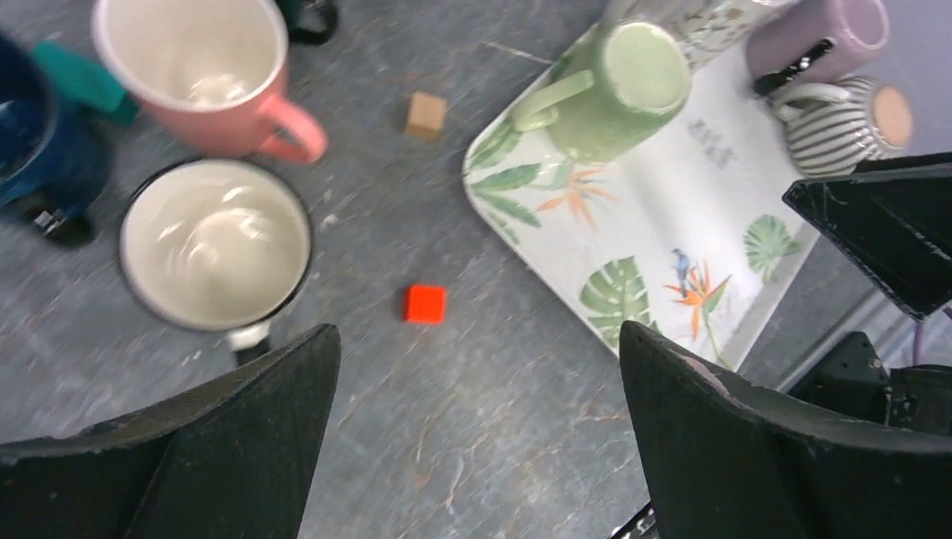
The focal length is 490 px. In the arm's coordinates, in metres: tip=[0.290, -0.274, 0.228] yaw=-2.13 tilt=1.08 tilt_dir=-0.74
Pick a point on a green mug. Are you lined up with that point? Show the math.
Green mug: pixel (620, 90)
Going straight down, the gripper lands at: (383, 344)
Error right in the picture ~ 0.142 m
Error up in the picture ~ 0.173 m
Picture right, in the arm's axes = (cos(yaw), sin(yaw)) = (cos(-2.13), sin(-2.13)) = (-0.531, -0.848)
Picture up, in the arm's axes = (-sin(yaw), cos(yaw)) = (0.848, -0.531)
Move = error right * picture right + error up * picture up = 0.142 * (-0.531, -0.848) + 0.173 * (0.848, -0.531) = (0.071, -0.212) m
New position = tip + move = (0.290, -0.274) + (0.071, -0.212) = (0.361, -0.486) m
Length of the move = sqrt(0.071**2 + (-0.212)**2) = 0.224 m
Lined up (within 0.02 m)? 0.224 >= 0.02, so no
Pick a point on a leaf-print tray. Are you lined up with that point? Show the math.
Leaf-print tray: pixel (659, 235)
Going straight down, the gripper lands at: (383, 344)
Error right in the picture ~ 0.242 m
Error up in the picture ~ 0.098 m
Picture right, in the arm's axes = (cos(yaw), sin(yaw)) = (cos(-2.13), sin(-2.13)) = (-0.531, -0.848)
Picture up, in the arm's axes = (-sin(yaw), cos(yaw)) = (0.848, -0.531)
Move = error right * picture right + error up * picture up = 0.242 * (-0.531, -0.848) + 0.098 * (0.848, -0.531) = (-0.045, -0.257) m
New position = tip + move = (0.290, -0.274) + (-0.045, -0.257) = (0.245, -0.531) m
Length of the move = sqrt((-0.045)**2 + (-0.257)**2) = 0.261 m
Lined up (within 0.02 m)? 0.261 >= 0.02, so no
